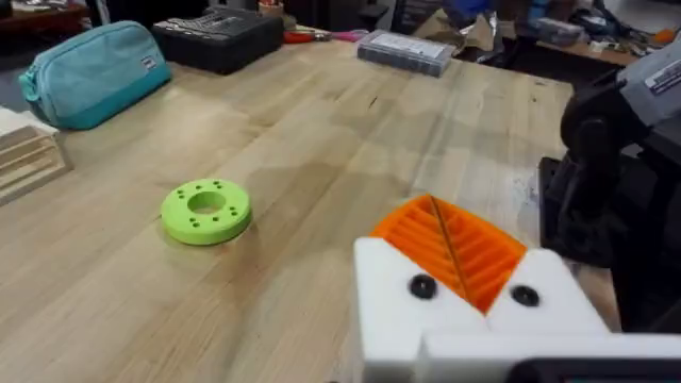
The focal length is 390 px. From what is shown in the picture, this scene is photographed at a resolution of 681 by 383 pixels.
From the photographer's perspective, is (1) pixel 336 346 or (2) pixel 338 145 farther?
(2) pixel 338 145

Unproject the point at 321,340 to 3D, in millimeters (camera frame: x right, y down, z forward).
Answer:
(-13, 117, 311)

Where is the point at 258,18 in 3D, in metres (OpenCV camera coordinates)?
(-0.166, -0.368, 0.808)

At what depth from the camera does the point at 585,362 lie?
82mm

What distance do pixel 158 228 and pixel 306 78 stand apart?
1.464 feet

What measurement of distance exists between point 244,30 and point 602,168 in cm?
63.0

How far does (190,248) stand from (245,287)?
0.074 metres

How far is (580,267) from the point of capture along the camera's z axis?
401 millimetres

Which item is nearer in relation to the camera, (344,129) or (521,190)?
(521,190)

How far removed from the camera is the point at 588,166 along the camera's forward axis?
0.405 metres

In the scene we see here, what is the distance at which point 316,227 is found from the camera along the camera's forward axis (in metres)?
0.415

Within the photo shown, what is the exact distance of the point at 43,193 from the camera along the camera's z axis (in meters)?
0.418

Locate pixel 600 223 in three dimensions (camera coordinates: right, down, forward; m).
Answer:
(0.295, 0.032, 0.435)

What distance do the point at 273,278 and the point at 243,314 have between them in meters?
0.045

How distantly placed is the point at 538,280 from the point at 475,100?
666 millimetres

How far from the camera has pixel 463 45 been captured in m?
1.453

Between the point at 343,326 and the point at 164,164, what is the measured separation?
307mm

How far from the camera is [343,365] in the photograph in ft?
0.973

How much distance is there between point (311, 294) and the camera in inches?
13.59

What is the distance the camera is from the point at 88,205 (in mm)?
409

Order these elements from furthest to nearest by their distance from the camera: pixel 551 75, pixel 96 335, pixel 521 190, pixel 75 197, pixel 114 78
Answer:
pixel 551 75 → pixel 114 78 → pixel 521 190 → pixel 75 197 → pixel 96 335

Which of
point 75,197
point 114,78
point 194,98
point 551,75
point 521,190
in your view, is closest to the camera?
point 75,197
